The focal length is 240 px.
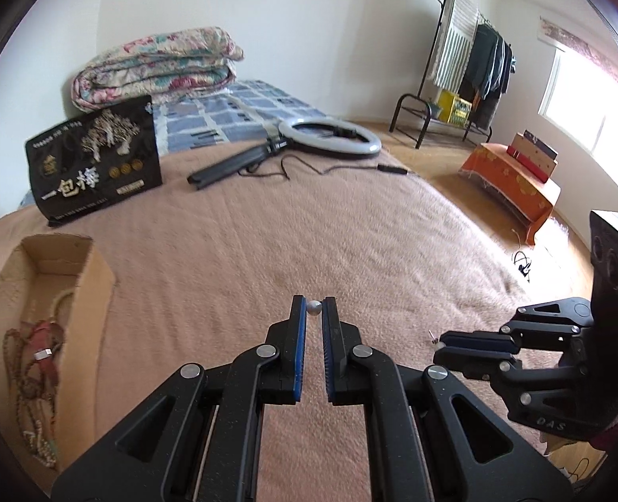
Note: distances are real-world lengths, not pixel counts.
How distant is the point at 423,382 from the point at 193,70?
1110 mm

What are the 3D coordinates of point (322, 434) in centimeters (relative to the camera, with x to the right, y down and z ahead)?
(1.0, 14.6, 15.4)

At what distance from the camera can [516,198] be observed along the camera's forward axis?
1.11 m

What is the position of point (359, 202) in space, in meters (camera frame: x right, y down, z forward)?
(0.080, -0.077, 0.377)

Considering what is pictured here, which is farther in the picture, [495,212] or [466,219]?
[495,212]

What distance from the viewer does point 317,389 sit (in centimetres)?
18.1

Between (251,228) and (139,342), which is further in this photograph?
(251,228)

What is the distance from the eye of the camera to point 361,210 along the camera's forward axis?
1.189 ft

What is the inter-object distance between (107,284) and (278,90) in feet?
3.71

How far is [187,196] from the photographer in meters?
0.33

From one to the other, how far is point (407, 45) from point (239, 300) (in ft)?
7.54

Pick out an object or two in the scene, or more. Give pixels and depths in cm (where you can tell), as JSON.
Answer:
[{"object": "open cardboard box", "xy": [93, 277]}, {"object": "small pearl stud earring", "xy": [315, 308]}, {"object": "orange-covered bench", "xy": [509, 181], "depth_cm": 112.3}, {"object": "clothes rack", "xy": [469, 70], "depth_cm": 132.4}, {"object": "folded floral quilt", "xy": [153, 67], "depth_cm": 59.0}, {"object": "folded tripod", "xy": [331, 136]}]

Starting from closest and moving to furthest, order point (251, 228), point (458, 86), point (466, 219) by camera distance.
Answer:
point (251, 228), point (466, 219), point (458, 86)

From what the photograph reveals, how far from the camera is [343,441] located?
0.15 metres

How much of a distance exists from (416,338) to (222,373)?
21.4cm

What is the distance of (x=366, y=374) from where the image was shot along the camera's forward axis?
0.235 feet

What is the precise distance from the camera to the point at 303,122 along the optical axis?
58.7 cm

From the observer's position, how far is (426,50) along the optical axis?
4.797ft
